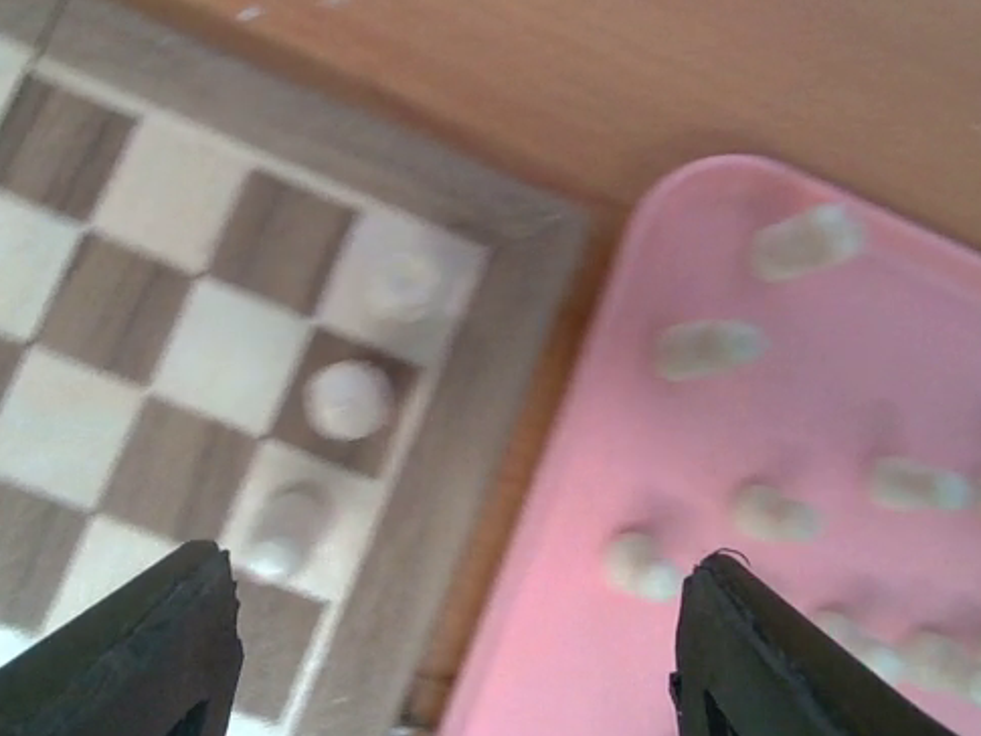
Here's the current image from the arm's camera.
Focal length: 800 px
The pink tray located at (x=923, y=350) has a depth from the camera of 24.0 cm.
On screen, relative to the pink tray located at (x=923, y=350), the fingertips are lower.
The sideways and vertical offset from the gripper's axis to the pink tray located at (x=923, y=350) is 13.8 cm to the right and 4.2 cm down.
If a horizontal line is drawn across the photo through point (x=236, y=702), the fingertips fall above it.
